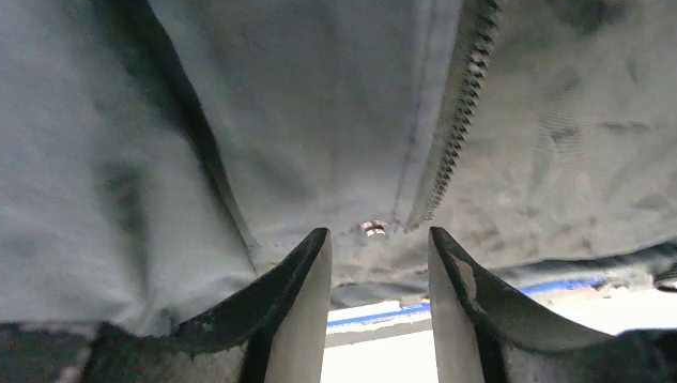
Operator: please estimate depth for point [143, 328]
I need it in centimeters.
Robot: It's about 15.4 cm away.
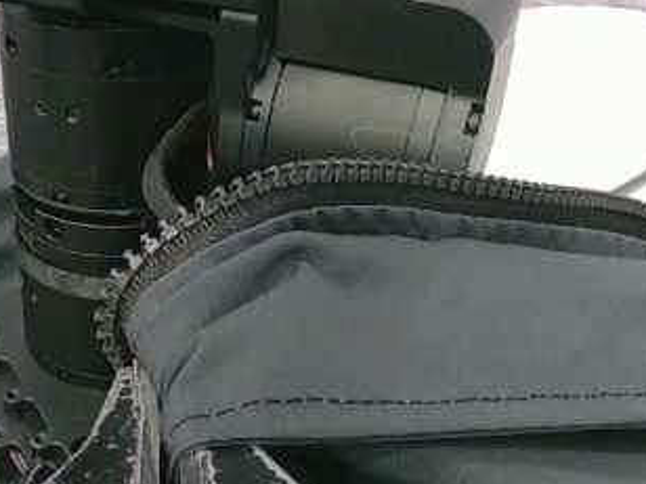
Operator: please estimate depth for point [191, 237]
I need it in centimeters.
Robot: It's about 13.8 cm away.
